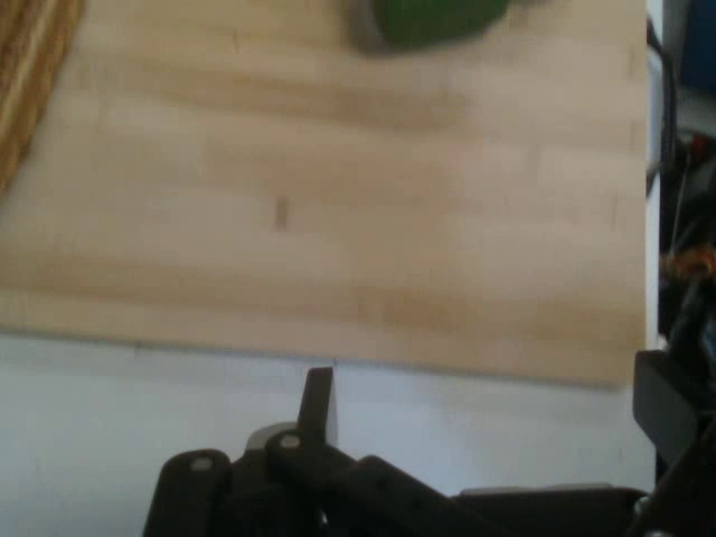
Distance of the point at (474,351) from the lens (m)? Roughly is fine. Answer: Approximately 0.39 m.
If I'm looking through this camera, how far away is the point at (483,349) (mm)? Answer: Roughly 393 mm from the viewpoint.
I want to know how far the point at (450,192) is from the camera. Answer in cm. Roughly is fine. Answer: The camera is 41 cm from the point at (450,192).
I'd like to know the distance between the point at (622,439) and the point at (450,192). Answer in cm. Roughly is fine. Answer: Roughly 17 cm in a straight line.
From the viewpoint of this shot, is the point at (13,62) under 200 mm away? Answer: no
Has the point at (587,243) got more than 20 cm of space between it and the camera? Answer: yes
